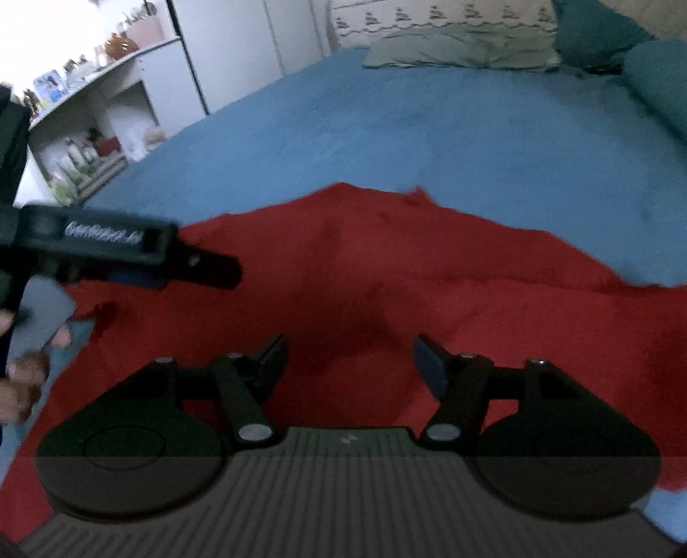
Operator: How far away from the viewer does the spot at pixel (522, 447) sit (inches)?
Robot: About 1.9 in
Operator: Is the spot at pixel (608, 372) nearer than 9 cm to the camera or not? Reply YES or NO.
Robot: NO
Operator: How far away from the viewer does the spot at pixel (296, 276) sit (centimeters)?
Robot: About 25.9 cm
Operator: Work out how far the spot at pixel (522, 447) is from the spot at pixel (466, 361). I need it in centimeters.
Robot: About 5.0 cm
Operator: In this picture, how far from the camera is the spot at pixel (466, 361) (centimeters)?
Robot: About 9.8 cm
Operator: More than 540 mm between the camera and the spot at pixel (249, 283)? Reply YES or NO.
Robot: NO
